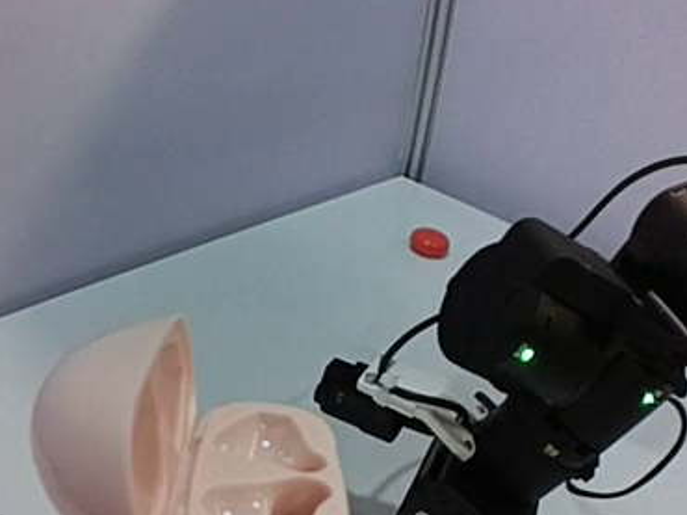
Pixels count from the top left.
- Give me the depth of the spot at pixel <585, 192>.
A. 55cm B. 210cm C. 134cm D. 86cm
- D
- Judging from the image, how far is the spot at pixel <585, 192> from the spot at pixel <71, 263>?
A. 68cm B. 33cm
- A
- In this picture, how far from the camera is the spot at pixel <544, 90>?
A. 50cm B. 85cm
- B
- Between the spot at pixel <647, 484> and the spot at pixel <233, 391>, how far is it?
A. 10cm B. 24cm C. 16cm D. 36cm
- D
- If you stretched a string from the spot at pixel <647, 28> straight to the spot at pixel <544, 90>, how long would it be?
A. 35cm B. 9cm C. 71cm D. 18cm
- D
